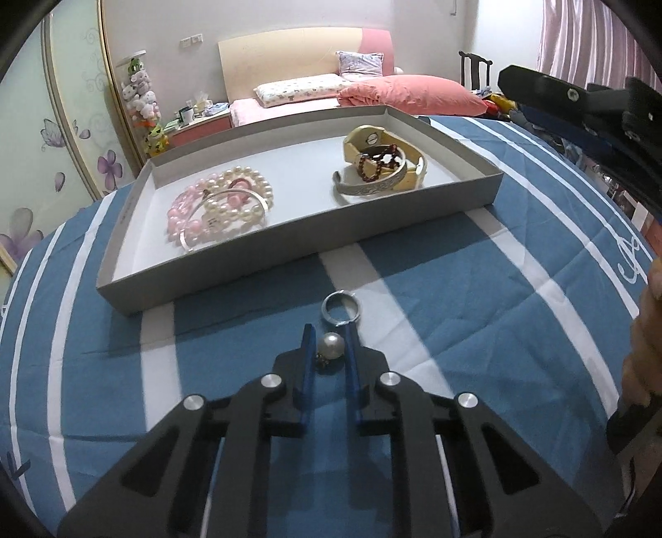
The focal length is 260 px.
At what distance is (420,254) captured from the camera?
163mm

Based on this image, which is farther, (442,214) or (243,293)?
(442,214)

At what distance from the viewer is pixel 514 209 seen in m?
0.20

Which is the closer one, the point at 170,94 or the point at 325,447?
the point at 325,447

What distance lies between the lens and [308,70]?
5.167 feet

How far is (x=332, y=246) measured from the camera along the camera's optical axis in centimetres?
16.4

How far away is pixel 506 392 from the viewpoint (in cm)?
10.1

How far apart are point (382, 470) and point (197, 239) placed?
191 mm

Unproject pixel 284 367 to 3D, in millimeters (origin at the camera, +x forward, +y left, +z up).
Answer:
(82, 16, -33)

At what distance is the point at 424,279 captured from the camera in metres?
0.15

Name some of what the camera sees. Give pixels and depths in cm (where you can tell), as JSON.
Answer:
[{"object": "striped bedspread", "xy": [476, 297], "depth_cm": 13.9}, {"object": "ring", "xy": [340, 308]}, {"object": "pearl", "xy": [330, 346], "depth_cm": 11.7}, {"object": "tray", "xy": [290, 235], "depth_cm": 14.2}]

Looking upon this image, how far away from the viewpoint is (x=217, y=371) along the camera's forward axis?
0.12 m

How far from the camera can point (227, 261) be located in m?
0.14

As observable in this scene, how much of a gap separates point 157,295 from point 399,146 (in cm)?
23.5

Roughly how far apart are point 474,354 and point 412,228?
0.10 m

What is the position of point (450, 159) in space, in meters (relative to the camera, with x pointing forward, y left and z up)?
(0.232, -0.128, 0.117)

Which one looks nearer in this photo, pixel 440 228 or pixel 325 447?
pixel 325 447

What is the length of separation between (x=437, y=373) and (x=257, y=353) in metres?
0.09
